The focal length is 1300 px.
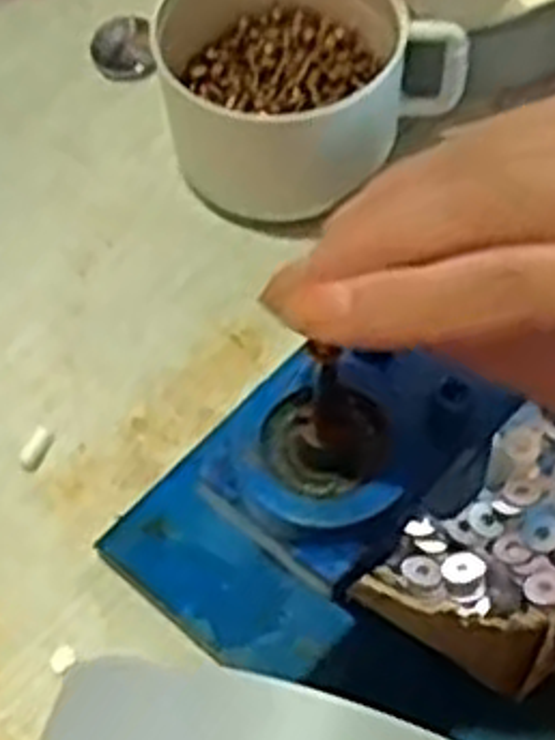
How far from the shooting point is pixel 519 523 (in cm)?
49.2

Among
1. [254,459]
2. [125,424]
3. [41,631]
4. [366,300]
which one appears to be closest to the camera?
[366,300]

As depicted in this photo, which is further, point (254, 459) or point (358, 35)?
point (358, 35)

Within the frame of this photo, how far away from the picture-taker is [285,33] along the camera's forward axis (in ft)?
2.022

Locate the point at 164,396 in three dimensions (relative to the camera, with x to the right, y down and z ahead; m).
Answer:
(-0.050, 0.012, 0.579)

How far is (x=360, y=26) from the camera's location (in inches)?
24.39

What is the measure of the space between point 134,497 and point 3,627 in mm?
77

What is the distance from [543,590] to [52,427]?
0.223 m

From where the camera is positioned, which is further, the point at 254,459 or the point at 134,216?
the point at 134,216

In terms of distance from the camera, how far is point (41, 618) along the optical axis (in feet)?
1.710

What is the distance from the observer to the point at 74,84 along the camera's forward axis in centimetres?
66.0

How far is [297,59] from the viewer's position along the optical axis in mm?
605

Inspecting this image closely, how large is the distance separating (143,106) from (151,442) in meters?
0.182

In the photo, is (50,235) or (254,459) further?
(50,235)

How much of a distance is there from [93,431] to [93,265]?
0.293 feet

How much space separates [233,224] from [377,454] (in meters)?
0.295

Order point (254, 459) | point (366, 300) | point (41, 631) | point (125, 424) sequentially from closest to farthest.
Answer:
1. point (366, 300)
2. point (254, 459)
3. point (41, 631)
4. point (125, 424)

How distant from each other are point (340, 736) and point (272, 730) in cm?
1.6

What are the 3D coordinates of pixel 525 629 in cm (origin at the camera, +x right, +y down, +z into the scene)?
(8.6, 9.0, 44.8)

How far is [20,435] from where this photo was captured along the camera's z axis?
0.565m

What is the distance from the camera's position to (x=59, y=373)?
583 millimetres

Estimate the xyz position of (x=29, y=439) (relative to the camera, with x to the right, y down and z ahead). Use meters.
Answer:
(-0.107, 0.030, 0.560)

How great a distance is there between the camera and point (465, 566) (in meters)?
0.485
